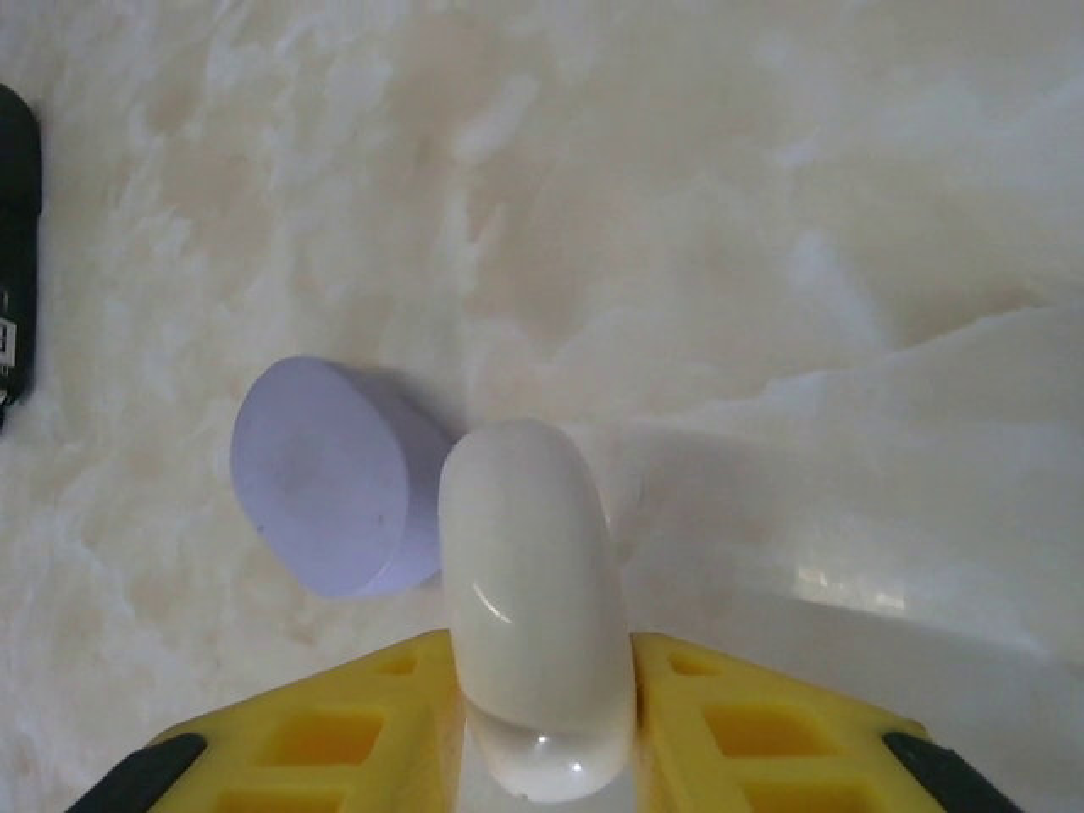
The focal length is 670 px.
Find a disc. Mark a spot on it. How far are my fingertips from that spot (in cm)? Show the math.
Where the fingertips would meet: at (546, 665), depth ≈ 9.3 cm
Disc: at (322, 475), depth ≈ 13.4 cm
Forward = object depth - fingertip depth = 13.4 - 9.3 = 4.1 cm
Right of the fingertips ≈ -4.5 cm
Down from the fingertips ≈ -2.3 cm
Total distance = √(forward² + right² + down²) = √(4.1² + (-4.5)² + (-2.3)²) = 6.5 cm
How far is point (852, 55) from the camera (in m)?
0.12
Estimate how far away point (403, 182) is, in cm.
17.3
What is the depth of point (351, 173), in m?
0.18
